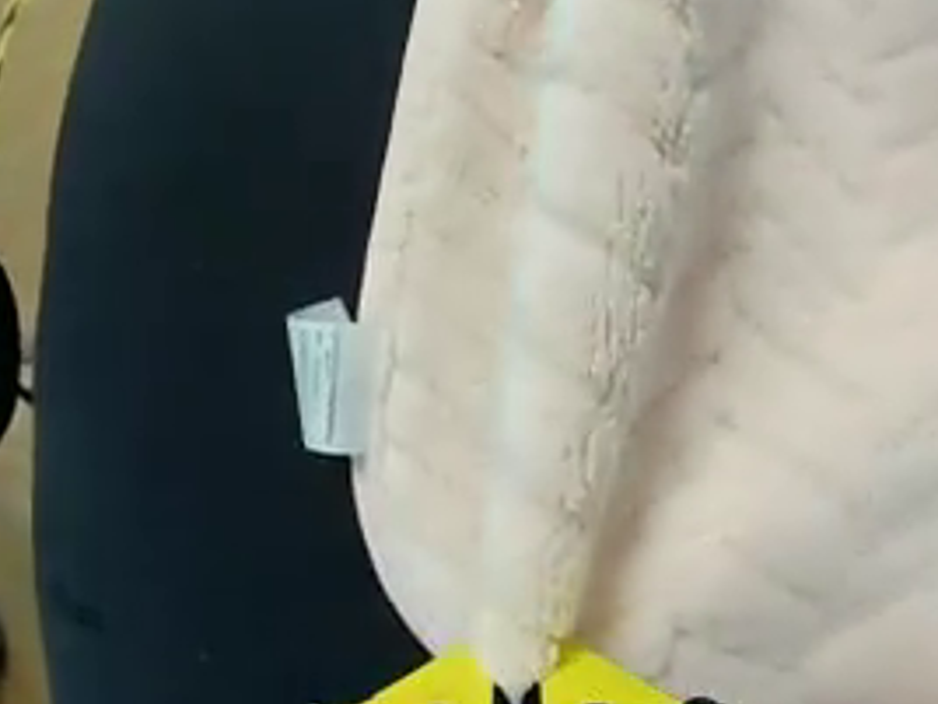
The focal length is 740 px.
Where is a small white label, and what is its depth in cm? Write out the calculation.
Pixel: (327, 380)
Edges: (319, 304), (338, 457)
Size in pixels = √((338 − 319)² + (457 − 304)²) = 154 px
Real size ≈ 3.8 cm
Depth = focal length × real size ÷ size in pixels = 740 × 3.8 ÷ 154 = 18.3 cm
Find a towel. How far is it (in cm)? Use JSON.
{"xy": [866, 218], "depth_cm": 11.8}
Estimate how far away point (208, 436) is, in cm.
19.9
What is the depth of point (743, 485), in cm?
12.7
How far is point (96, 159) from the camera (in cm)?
21.8
